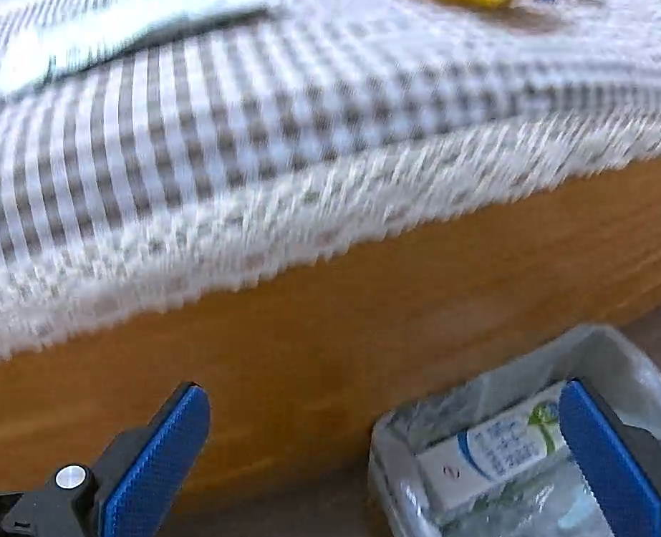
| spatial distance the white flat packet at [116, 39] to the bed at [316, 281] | 7.0 inches |
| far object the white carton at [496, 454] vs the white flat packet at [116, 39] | the white carton |
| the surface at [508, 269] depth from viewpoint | 10.1 inches |
